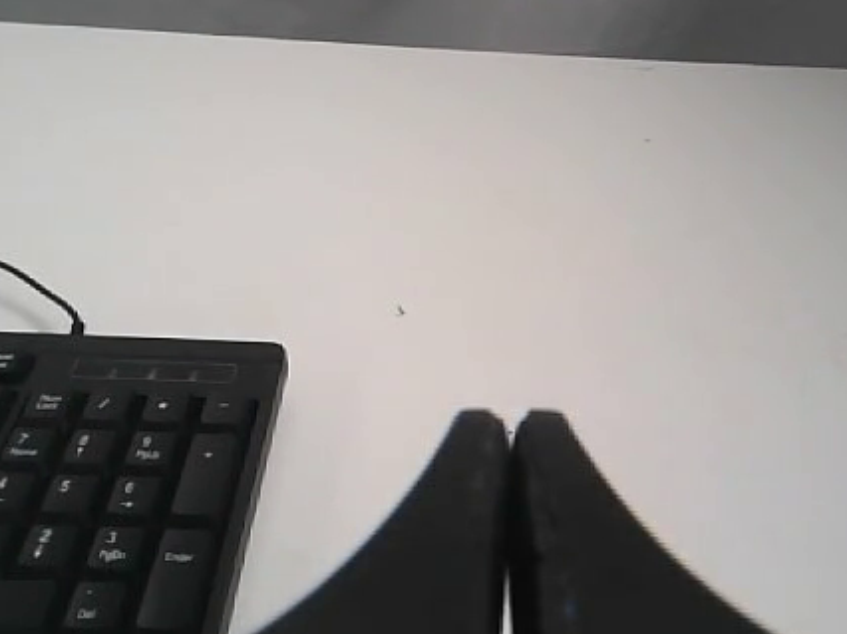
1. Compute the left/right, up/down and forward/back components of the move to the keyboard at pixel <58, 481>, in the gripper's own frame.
left 13.6 cm, down 9.9 cm and forward 16.5 cm
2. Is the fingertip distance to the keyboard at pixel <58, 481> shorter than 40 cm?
yes
